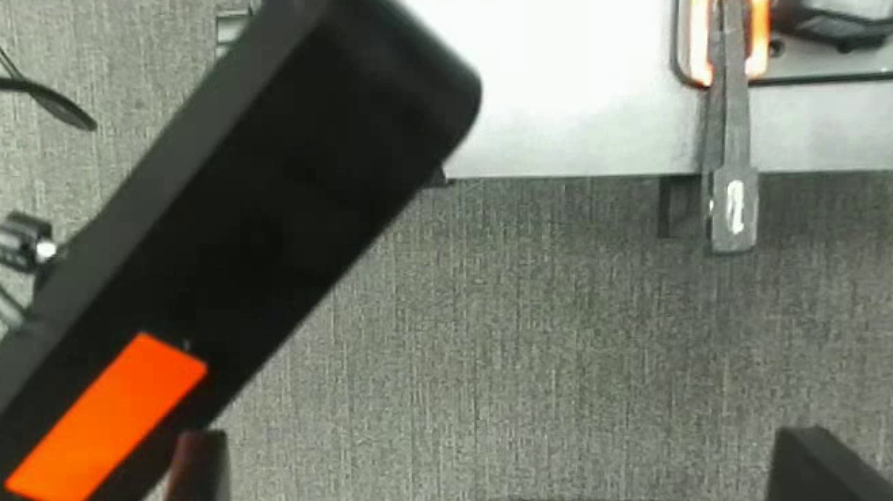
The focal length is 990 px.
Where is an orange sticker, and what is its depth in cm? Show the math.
Pixel: (148, 378)
Opposite edges: (78, 400), (131, 450)
Span in pixels = √((131 - 78)² + (450 - 400)²) = 73 px
True span ≈ 1.3 cm
Distance from the camera = focal length × true span / span in pixels = 990 × 1.3 / 73 = 17.6 cm
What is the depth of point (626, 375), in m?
1.213
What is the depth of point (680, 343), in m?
1.193
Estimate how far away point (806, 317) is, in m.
1.159
